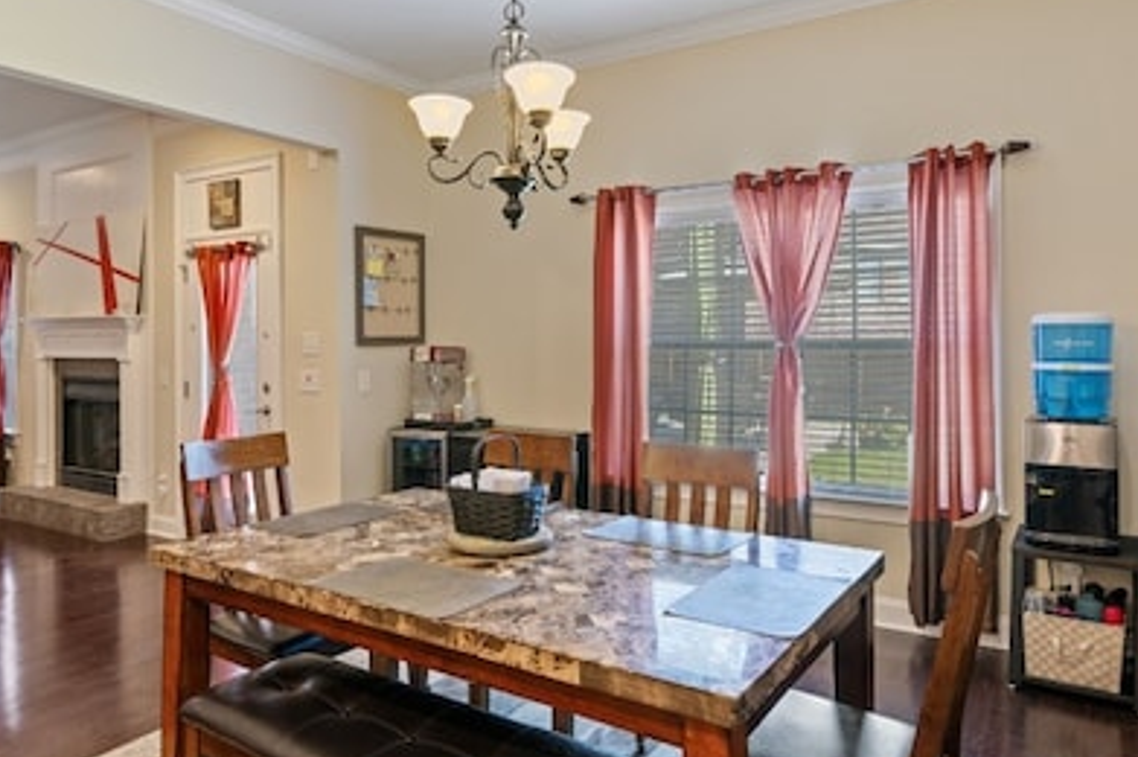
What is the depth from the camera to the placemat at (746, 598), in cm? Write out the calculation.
Edge pixels: (667, 611), (844, 585)
True span parallel to the image plane: about 38.0 cm
Span in pixels = sqrt((844 - 667)^2 + (611 - 585)^2) = 179 px
Focal length: about 800 px
Depth = focal length * true span / span in pixels = 800 * 38.0 / 179 = 169.8 cm
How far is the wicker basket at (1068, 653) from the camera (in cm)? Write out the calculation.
Edge pixels: (1024, 645), (1124, 662)
True span parallel to the image plane: about 37.3 cm
Span in pixels = sqrt((1124 - 1024)^2 + (662 - 645)^2) = 101 px
Depth = focal length * true span / span in pixels = 800 * 37.3 / 101 = 295.4 cm
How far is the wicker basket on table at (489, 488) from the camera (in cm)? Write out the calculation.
Edge pixels: (495, 432), (495, 542)
True span parallel to the image plane: about 27.9 cm
Span in pixels = 542 - 432 = 110 px
Depth = focal length * true span / span in pixels = 800 * 27.9 / 110 = 202.9 cm
